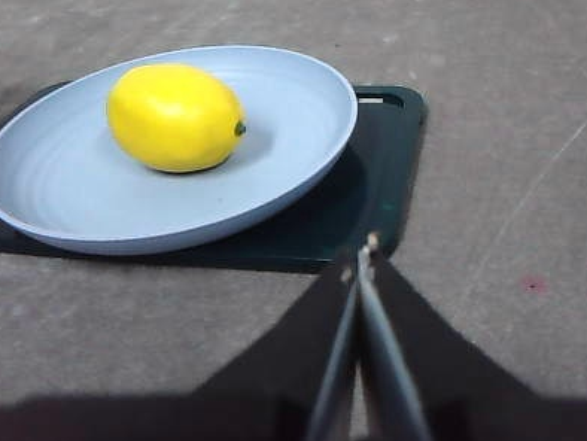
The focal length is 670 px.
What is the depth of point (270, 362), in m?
0.09
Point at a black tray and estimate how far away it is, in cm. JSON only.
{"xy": [362, 197], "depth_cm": 34.1}
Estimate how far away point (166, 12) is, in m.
0.60
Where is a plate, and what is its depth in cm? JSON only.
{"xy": [57, 179], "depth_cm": 36.9}
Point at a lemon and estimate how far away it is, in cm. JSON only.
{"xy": [176, 116], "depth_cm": 33.6}
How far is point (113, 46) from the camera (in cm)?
54.7
